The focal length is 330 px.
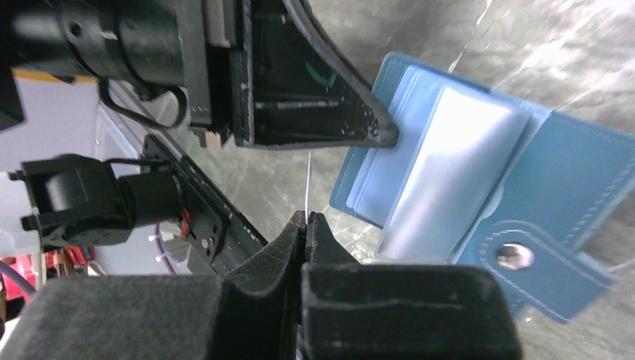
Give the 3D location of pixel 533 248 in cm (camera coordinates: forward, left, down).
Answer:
(14.1, -9.2, 3.1)

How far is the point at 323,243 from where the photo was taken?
10.0 cm

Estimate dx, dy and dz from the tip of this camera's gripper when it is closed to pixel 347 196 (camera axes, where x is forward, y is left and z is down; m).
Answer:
(0.060, -0.021, -0.007)

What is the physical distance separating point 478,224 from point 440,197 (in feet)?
0.075

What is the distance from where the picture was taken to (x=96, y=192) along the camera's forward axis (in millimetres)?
307

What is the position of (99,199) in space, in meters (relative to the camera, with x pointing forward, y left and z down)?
(0.307, 0.213, 0.020)

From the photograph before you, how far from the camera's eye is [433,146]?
0.150 m

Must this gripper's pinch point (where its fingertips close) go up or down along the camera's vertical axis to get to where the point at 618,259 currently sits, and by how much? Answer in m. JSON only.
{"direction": "down", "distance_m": 0.021}

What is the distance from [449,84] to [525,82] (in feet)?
0.160

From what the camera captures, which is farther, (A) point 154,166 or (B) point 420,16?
(A) point 154,166

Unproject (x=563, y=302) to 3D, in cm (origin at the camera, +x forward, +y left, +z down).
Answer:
(13.7, -10.2, 5.3)

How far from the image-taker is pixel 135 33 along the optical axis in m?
0.140

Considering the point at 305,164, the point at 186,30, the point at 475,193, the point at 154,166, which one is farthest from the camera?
the point at 154,166

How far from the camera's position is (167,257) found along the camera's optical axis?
457 millimetres

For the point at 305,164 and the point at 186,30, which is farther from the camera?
the point at 305,164

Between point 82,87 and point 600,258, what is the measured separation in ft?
2.230

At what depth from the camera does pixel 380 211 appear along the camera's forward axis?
7.80 inches

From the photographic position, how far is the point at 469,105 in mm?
140

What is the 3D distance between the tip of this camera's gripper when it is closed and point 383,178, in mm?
62

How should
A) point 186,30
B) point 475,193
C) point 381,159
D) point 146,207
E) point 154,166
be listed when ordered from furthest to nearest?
point 154,166, point 146,207, point 381,159, point 475,193, point 186,30

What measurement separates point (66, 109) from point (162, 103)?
0.249m

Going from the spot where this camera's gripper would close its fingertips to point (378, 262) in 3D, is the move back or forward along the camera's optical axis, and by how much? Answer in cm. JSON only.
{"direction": "forward", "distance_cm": 9.1}

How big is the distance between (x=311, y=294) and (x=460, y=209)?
137mm

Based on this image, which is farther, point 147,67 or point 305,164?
point 305,164

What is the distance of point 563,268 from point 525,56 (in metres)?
0.107

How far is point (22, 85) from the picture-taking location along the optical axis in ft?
1.553

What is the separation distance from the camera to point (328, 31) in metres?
0.245
